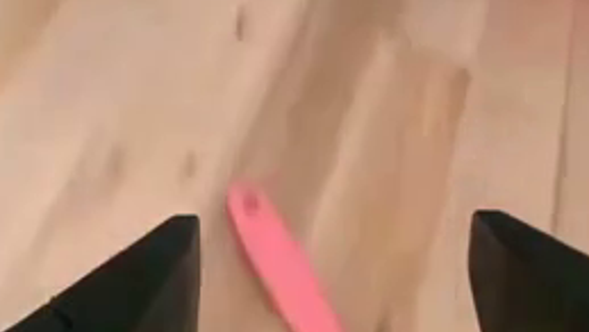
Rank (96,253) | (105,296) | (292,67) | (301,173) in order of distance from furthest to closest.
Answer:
(292,67) > (301,173) > (96,253) > (105,296)

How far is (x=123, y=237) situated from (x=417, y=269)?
105 millimetres

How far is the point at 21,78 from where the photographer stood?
0.284 meters

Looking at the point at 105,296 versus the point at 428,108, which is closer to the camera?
the point at 105,296

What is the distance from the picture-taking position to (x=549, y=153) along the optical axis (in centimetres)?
31.3

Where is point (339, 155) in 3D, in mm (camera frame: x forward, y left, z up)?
(292, -18, 4)

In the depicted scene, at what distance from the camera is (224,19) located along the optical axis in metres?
0.321

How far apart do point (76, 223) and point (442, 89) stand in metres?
0.164

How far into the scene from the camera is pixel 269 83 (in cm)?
30.6

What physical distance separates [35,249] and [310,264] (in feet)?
0.310

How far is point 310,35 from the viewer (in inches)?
12.80

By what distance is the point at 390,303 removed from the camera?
0.262 meters

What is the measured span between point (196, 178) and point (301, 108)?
2.17 inches

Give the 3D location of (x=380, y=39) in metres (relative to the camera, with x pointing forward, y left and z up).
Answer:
(0.331, -0.039, 0.057)

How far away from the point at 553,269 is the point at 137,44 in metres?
0.246

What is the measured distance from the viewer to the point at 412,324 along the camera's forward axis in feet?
0.849

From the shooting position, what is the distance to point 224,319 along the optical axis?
247mm

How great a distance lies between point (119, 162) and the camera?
0.893 ft

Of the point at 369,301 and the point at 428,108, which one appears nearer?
the point at 369,301

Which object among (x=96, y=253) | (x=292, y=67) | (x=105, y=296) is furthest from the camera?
(x=292, y=67)

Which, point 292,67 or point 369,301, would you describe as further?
point 292,67

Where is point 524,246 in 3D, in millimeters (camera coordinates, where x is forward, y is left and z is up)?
(94, -29, -10)

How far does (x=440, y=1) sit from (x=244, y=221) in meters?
0.159
